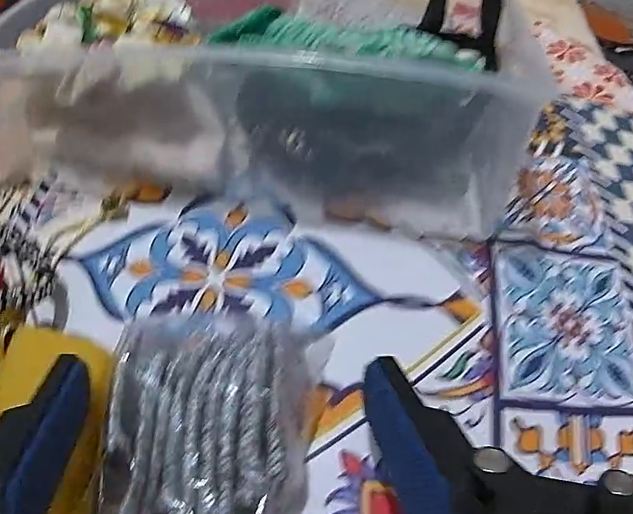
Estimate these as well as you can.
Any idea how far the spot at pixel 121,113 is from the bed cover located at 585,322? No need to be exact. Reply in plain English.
Around 8 inches, point to point.
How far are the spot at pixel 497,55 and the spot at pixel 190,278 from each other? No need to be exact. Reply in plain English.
My estimate is 6 inches.
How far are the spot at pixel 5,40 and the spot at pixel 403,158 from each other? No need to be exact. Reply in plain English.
Straight line: 8 inches.
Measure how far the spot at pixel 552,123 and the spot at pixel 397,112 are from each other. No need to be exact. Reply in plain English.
Somewhere around 6 inches.
